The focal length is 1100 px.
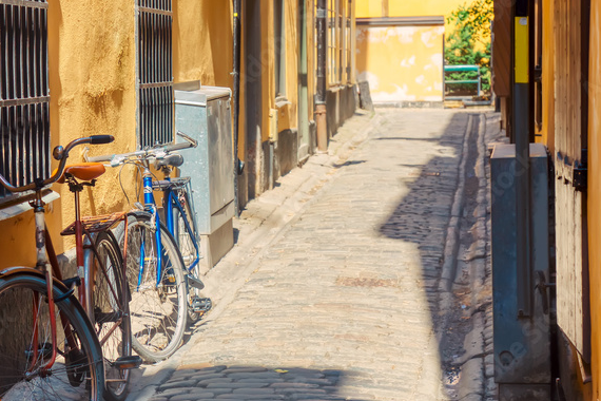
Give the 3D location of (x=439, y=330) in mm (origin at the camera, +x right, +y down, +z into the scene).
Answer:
(918, 865, 7427)

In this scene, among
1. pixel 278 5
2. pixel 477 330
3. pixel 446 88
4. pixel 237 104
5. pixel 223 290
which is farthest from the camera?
pixel 446 88

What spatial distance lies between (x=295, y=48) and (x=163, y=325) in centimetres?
1053

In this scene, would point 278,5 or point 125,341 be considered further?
point 278,5

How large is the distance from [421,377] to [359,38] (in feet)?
85.4

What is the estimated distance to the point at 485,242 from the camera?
10352mm

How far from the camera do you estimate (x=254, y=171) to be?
13.0m

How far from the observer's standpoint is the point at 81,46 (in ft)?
22.4

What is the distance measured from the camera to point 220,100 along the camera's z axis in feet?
30.3

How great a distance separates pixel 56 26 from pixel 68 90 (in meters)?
0.41

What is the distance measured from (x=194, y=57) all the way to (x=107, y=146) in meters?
2.82

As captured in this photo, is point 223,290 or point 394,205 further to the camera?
point 394,205

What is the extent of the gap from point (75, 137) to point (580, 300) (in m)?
3.75

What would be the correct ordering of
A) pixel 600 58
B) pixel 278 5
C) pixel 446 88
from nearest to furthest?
pixel 600 58, pixel 278 5, pixel 446 88

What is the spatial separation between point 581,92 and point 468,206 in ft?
29.3

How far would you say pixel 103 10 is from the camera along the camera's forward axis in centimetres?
722

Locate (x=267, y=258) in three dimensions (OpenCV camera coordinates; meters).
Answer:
(-0.30, 0.51, 9.81)

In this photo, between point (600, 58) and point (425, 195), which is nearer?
point (600, 58)

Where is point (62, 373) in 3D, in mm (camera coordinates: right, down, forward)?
(-1088, 790, 4999)

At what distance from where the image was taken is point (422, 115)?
27845mm

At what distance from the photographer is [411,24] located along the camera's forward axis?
3142 centimetres

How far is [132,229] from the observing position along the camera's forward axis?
6419 millimetres

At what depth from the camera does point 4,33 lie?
5641 mm
